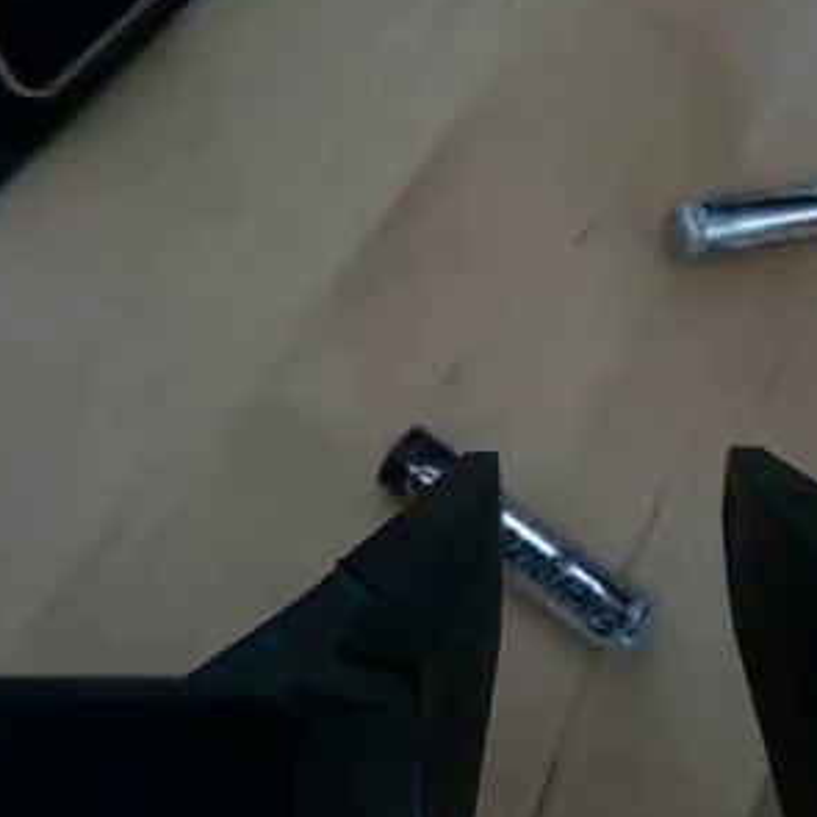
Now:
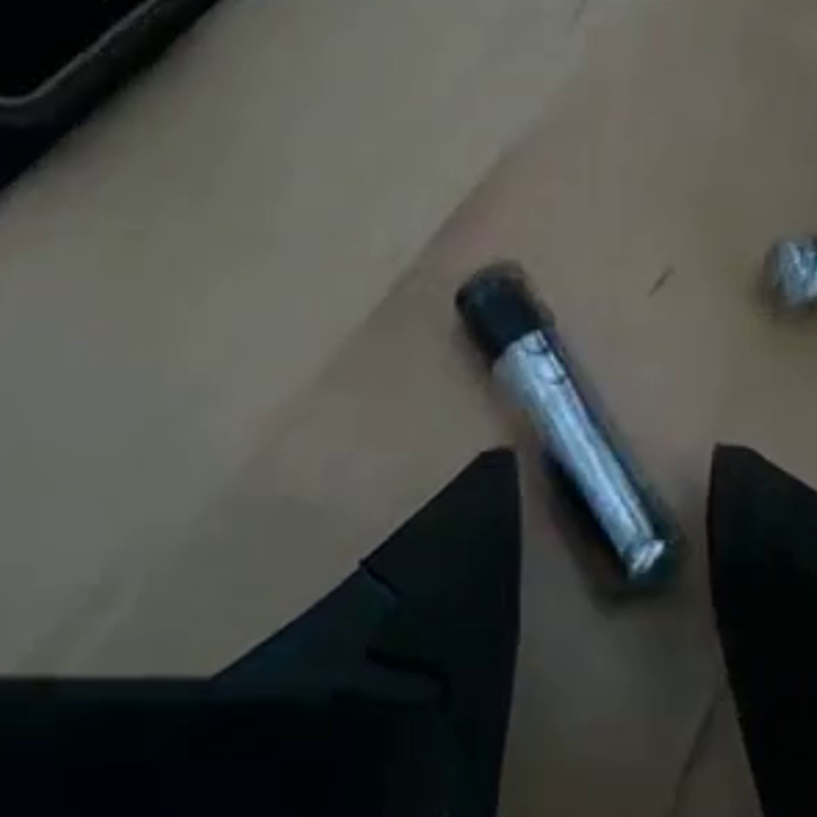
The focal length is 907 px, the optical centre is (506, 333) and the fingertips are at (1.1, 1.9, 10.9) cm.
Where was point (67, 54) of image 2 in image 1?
[82, 45]
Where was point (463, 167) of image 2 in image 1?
[418, 138]
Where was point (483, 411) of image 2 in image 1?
[441, 349]
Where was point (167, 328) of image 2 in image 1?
[174, 284]
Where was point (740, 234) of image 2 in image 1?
[649, 191]
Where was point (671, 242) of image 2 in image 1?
[592, 196]
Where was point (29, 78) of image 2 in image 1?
[51, 69]
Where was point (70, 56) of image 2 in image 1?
[84, 47]
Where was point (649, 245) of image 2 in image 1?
[573, 199]
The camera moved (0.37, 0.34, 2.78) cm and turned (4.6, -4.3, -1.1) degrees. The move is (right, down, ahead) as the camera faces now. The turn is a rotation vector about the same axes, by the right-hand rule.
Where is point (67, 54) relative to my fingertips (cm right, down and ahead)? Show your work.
Match in image 1: (82, 45)
Lens distortion: small
With the camera's turn undone = (82, 45) rotated by (-4.6, 4.3, 1.1) degrees = (175, 124)
Shift in x = 175 − 67 = 108 px
Pixels from centre = 175 − 506 = -331 px
Depth = (focal length × move right − pixels from centre × move ahead) ÷ shift = (907 × 0.37 − (-331) × 2.78) ÷ 108 = (335.59 − (-920.18)) ÷ 108 = 1255.77 ÷ 108 = 11.6 cm
Right of the camera = (x − centre x) × depth ÷ focal length = (67 − 506) × 11.6 ÷ 907 = -5.6 cm
Down from the camera = (y − centre y) × depth ÷ focal length = (54 − 333) × 11.6 ÷ 907 = -3.6 cm
From the fingertips = (right, down, depth) − fingertips = (-5.6, -3.6, 11.6) − (1.1, 1.9, 10.9) = (-6.7, -5.5, 0.7) cm
Between the fingers? no
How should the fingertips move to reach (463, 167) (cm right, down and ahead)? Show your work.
Match in image 1: (418, 138)
Lens distortion: small
With the camera's turn undone = (418, 138) rotated by (-4.6, 4.3, 1.1) degrees = (490, 213)
Shift in y = 213 − 167 = 46 px
Pixels from centre = 213 − 333 = -120 px
Depth = (focal length × move down − pixels from centre × move ahead) ÷ shift = (907 × 0.34 − (-120) × 2.78) ÷ 46 = (308.38 − (-333.6)) ÷ 46 = 641.98 ÷ 46 = 14.0 cm
Right of the camera = (x − centre x) × depth ÷ focal length = (463 − 506) × 14.0 ÷ 907 = -0.7 cm
Down from the camera = (y − centre y) × depth ÷ focal length = (167 − 333) × 14.0 ÷ 907 = -2.6 cm
From the fingertips = (right, down, depth) − fingertips = (-0.7, -2.6, 14.0) − (1.1, 1.9, 10.9) = (-1.8, -4.5, 3.1) cm
Between the fingers? no
